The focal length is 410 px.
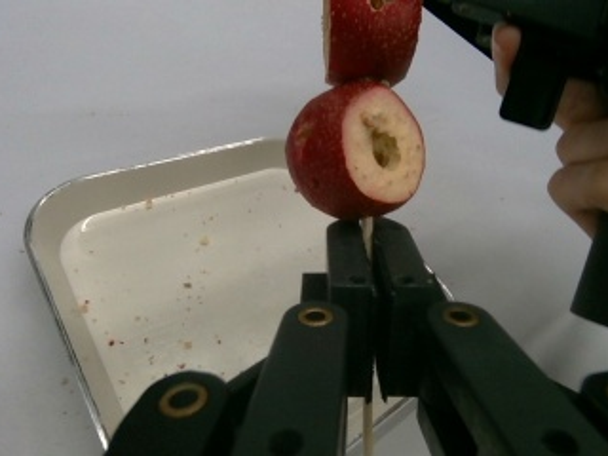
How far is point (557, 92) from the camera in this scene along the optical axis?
5.31 inches

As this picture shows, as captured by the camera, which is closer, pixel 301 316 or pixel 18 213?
pixel 301 316

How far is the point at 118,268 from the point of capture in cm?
17.7

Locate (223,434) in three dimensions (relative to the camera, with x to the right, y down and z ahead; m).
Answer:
(-0.011, 0.028, 0.056)

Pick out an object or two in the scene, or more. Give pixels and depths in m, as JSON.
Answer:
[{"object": "tray", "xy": [166, 276], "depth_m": 0.180}, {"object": "thin wooden skewer", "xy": [367, 230], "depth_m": 0.094}, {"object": "cored red fruit", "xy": [356, 149], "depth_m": 0.082}]

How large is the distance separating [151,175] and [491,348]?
0.178 meters

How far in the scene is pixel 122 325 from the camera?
162mm

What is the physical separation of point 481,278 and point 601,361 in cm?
7.6

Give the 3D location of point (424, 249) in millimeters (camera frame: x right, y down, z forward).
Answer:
(70, 13, 238)

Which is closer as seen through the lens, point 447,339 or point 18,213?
point 447,339

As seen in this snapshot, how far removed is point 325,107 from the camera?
0.083 meters

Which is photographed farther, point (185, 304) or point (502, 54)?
point (185, 304)

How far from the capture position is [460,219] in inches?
10.41

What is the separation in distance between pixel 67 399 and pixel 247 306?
0.237 feet

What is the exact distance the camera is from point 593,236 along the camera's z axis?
13.3 centimetres

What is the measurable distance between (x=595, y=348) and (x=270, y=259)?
18.7 centimetres

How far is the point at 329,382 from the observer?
0.056 m

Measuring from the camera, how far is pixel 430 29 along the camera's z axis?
1.559 ft
